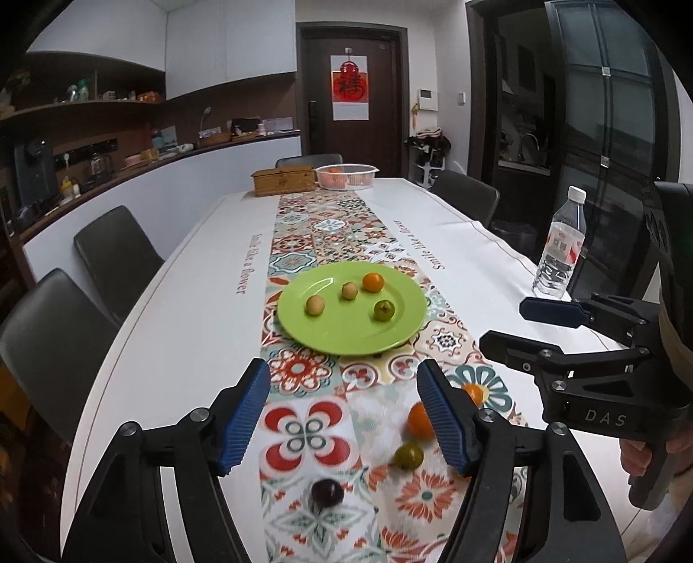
Q1. Depth estimate for the surface at (246, 306), please.
A1. 41.3 centimeters

Q2. What's the distance to the surface at (349, 271) from the camera position?
A2. 45.7 centimeters

Q3. Which is further off, the surface at (463, 263) or the wooden box? Write "unknown" for anything that's not in the picture.
A3. the wooden box

Q4. What's the depth to the green plate? Write "unknown" for anything that's not in the picture.
A4. 34.4 centimeters

Q5. is there a small green fruit here
A5. yes

Q6. How far is it from the surface at (208, 429) over to the white basket at (346, 176)? Write "unknown" for anything that's not in the picture.
A6. 102.9 centimeters

